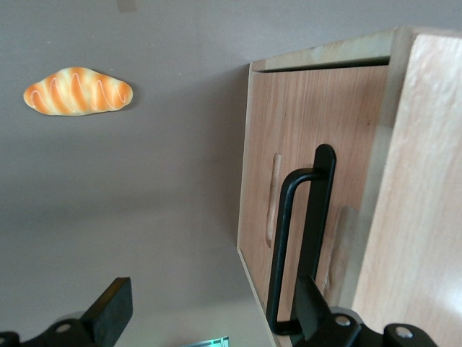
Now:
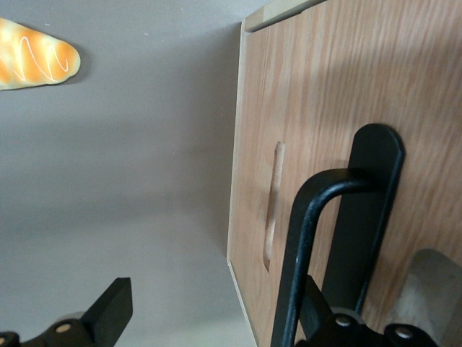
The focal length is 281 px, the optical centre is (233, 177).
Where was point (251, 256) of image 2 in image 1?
[257, 239]
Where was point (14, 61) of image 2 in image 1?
[91, 97]
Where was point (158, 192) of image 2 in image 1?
[184, 192]
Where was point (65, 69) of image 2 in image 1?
[123, 101]
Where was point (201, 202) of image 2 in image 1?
[217, 200]
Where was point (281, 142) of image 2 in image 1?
[277, 154]
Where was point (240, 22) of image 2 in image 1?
[248, 64]
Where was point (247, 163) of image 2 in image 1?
[254, 168]
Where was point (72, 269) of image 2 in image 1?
[115, 252]
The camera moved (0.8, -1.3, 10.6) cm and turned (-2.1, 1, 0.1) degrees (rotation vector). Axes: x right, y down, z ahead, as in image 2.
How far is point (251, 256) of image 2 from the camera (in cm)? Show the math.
Same point in image 1: (257, 239)
Lens distortion: small
Corrected for the turn = (257, 239) rotated by (2.1, -1, -0.1) degrees = (252, 228)
Shift in y = 228 - 256 = -28 px
Pixels from centre = 228 - 177 = 51 px
Depth = (focal length × move down - pixels from centre × move ahead) / shift = (281 × (-1.3) - 51 × 10.6) / (-28) = (-365.3 - 540.6) / (-28) = -905.9 / (-28) = 32.4 cm
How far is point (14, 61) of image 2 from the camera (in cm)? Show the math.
Same point in image 1: (91, 97)
Lens distortion: small
Corrected for the turn = (91, 97) rotated by (2.1, -1, -0.1) degrees = (83, 85)
Shift in x = 83 - 14 = 69 px
Pixels from centre = 83 - 233 = -150 px
Depth = (focal length × move right - pixels from centre × move ahead) / shift = (281 × 0.8 - (-150) × 10.6) / 69 = (224.8 - (-1590)) / 69 = 1814.8 / 69 = 26.3 cm
